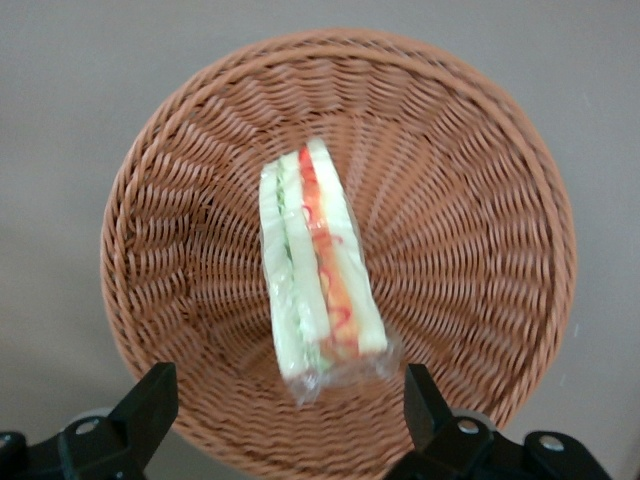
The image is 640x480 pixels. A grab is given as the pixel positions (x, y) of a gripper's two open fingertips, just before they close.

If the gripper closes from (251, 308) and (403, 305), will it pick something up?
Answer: Yes

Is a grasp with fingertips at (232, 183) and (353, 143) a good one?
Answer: No

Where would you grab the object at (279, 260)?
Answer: [[247, 324], [402, 281]]

